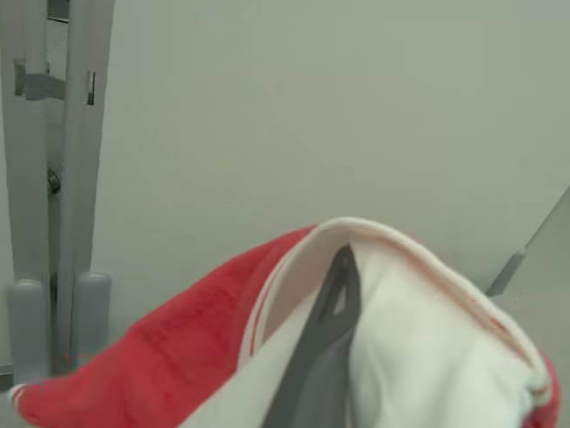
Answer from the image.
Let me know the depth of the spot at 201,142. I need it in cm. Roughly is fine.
I'd estimate 53 centimetres.
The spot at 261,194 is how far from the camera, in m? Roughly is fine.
Somewhere near 0.61 metres.
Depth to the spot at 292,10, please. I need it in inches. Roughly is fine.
Somewhere near 18 inches.
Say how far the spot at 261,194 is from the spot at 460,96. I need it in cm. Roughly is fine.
That's roughly 34 centimetres.
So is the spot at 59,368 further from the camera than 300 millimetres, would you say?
Yep
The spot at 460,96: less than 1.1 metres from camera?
Yep
